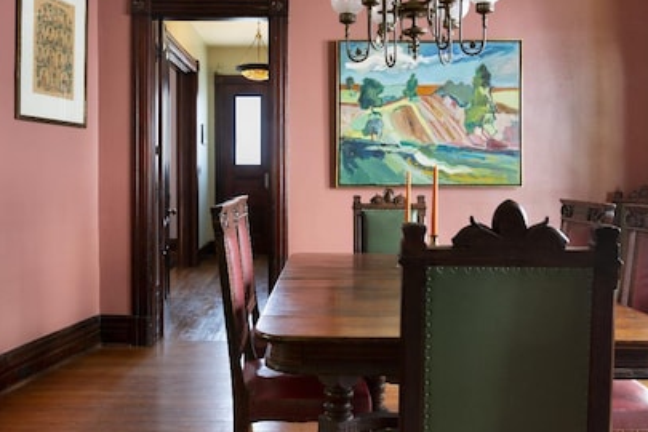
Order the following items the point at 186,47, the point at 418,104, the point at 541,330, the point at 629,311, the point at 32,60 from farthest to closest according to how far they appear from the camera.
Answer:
the point at 186,47 → the point at 418,104 → the point at 32,60 → the point at 629,311 → the point at 541,330

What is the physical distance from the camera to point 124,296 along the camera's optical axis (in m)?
3.96

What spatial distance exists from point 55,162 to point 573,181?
11.0ft

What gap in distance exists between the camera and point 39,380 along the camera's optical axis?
129 inches

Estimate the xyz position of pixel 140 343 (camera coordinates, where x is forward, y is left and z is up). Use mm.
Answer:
(3921, 1240, -851)

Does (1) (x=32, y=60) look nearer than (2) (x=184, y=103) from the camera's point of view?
Yes

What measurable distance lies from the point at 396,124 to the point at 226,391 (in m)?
2.00

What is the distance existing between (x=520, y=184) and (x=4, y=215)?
317 cm

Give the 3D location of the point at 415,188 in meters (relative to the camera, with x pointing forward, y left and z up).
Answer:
(3.95, -0.61, 0.19)

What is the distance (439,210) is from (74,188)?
2408mm

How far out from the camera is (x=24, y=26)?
319 cm

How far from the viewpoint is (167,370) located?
11.3ft

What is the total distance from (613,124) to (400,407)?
11.3ft

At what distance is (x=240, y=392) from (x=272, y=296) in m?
0.33

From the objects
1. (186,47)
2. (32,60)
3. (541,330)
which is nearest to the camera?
(541,330)

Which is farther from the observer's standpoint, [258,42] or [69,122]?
[258,42]

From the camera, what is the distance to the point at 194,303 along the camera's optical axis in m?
5.18

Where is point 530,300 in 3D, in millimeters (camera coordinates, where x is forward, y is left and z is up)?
(1150, -399, -161)

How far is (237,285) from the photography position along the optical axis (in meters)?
1.98

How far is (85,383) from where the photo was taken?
127 inches

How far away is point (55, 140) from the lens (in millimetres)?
3471

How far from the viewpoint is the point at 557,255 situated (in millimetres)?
1138

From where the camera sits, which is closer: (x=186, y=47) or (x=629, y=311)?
(x=629, y=311)
